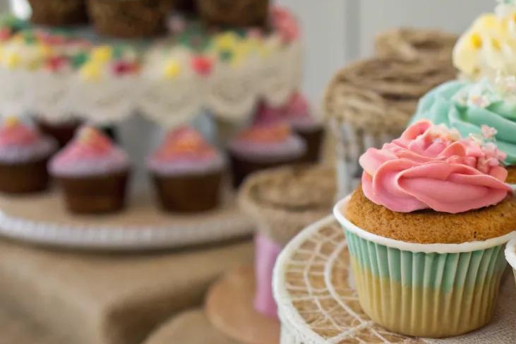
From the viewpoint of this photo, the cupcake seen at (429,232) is 57 centimetres away.
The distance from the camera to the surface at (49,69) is 94 centimetres.
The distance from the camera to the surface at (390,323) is 59 centimetres.
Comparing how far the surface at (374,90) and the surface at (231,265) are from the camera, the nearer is the surface at (374,90).
